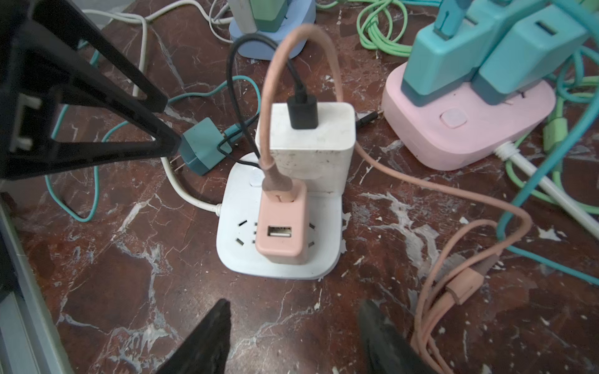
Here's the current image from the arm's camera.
If the blue socket block at <200, 139> slid sideways at a constant speed, which way, right or left, would get it out of the photo sooner?
left
Coming at the plug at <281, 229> from the same side as the pink socket block at <452, 131>: is that the left or right in the camera image?
right
If the pink socket block at <452, 131> tows the blue socket block at <200, 139> behind it, which way is the pair heading in the image, left or right?
right
If a photographer sorted just the plug and the blue socket block at <200, 139> into near and far layers, would the blue socket block at <200, 139> go in the background or the foreground?
the background
Suppose the blue socket block at <200, 139> were placed in the plug's spot. Would it appear smaller in the camera image than it does now?
no
